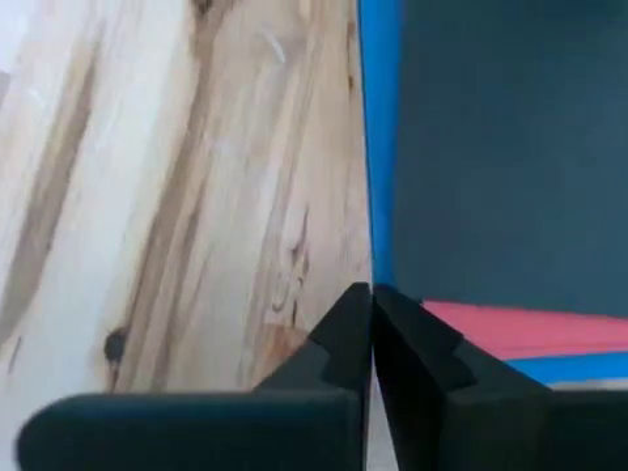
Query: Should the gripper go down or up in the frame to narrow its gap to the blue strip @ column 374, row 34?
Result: Up
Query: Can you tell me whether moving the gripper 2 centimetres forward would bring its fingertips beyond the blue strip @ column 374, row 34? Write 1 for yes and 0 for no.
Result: 0
